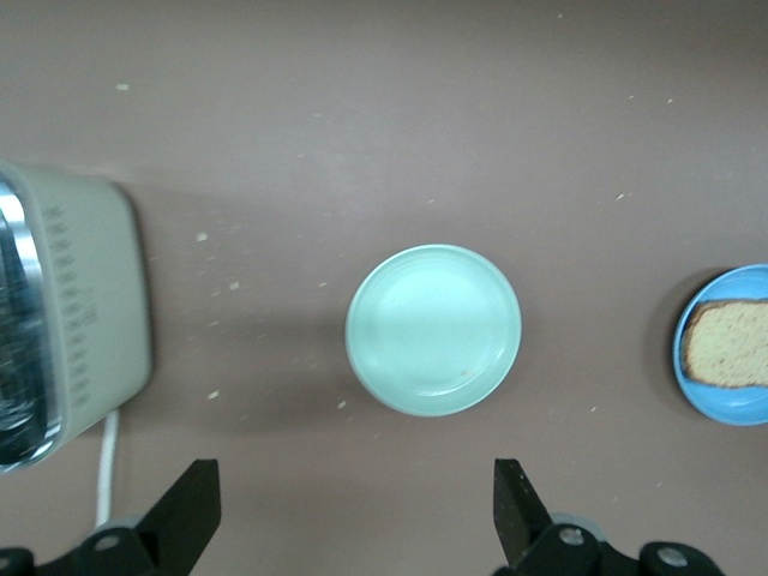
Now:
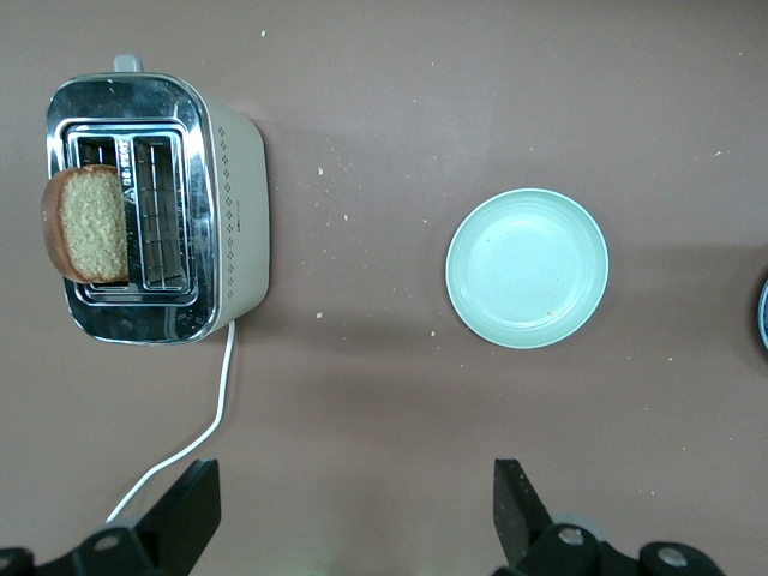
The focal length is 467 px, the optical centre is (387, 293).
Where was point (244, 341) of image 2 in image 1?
[129, 430]
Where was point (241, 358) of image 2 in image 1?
[128, 449]
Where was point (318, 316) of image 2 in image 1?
[212, 395]
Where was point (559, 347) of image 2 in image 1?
[479, 407]
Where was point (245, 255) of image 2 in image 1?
[105, 346]
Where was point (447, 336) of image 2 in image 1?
[357, 407]
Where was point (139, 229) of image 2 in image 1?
out of view
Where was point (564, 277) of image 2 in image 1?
[476, 335]
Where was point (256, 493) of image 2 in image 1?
out of view
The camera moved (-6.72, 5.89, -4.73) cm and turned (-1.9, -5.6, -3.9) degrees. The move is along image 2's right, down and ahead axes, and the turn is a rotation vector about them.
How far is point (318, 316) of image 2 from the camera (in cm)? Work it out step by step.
In image 1: (212, 395)
Lens distortion: small
Without the rotation = (212, 395) rotated by (1.9, 5.6, 3.9) degrees = (258, 366)
Shift in x = 258 − 318 = -60 px
Pixels from centre = 258 − 387 = -129 px
Depth = (focal length × move right − pixels from centre × move ahead) ÷ shift = (467 × (-6.72) − (-129) × (-4.73)) ÷ (-60) = (-3138.24 − 610.17) ÷ (-60) = -3748.41 ÷ (-60) = 62.5 cm
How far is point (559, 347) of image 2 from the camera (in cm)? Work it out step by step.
In image 1: (479, 407)
Lens distortion: small
Without the rotation = (479, 407) rotated by (1.9, 5.6, 3.9) degrees = (519, 401)
Shift in y = 401 − 347 = 54 px
Pixels from centre = 401 − 293 = 108 px
Depth = (focal length × move down − pixels from centre × move ahead) ÷ shift = (467 × 5.89 − 108 × (-4.73)) ÷ 54 = (2750.63 − (-510.84)) ÷ 54 = 3261.47 ÷ 54 = 60.4 cm
